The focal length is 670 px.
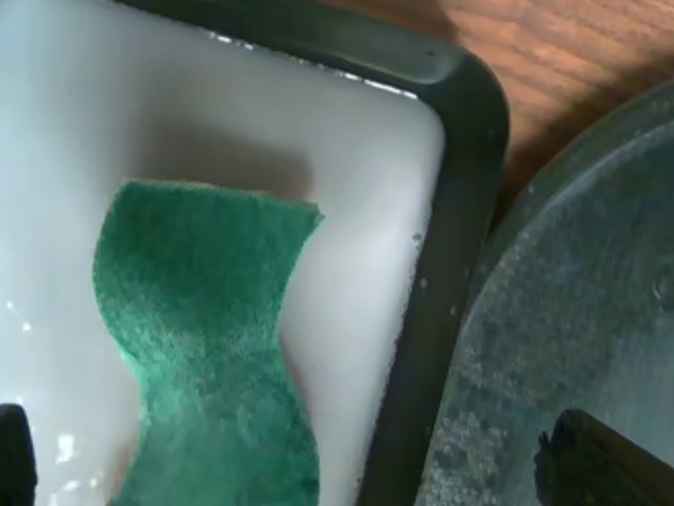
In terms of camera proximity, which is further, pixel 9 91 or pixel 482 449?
pixel 482 449

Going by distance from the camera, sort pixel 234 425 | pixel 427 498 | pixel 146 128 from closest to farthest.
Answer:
pixel 234 425
pixel 146 128
pixel 427 498

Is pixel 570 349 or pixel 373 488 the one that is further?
pixel 570 349

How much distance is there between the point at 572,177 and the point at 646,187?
32 mm

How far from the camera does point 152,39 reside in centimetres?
22.7

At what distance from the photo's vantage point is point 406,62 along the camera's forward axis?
225 millimetres

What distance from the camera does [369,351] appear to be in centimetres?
24.4

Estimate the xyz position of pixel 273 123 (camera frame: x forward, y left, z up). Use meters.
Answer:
(0.236, 0.023, 0.047)

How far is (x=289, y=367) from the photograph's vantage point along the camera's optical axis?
238mm

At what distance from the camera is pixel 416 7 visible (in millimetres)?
252

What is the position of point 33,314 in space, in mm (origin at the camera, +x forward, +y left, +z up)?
(220, 103, -21)

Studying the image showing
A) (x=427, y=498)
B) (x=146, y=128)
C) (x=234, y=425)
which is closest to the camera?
(x=234, y=425)

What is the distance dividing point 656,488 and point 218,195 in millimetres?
153

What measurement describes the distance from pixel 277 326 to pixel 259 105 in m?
0.080

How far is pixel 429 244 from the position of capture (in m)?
0.243

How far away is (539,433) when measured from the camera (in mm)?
258

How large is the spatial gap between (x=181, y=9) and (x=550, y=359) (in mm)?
185

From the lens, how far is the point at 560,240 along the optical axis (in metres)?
0.260

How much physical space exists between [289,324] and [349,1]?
0.122 m

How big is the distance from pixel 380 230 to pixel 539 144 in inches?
2.91

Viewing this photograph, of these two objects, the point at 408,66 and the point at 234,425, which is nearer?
the point at 234,425

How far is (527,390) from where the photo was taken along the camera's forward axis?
0.257 metres

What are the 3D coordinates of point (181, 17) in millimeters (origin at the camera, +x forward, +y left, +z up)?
(225, 55, 83)
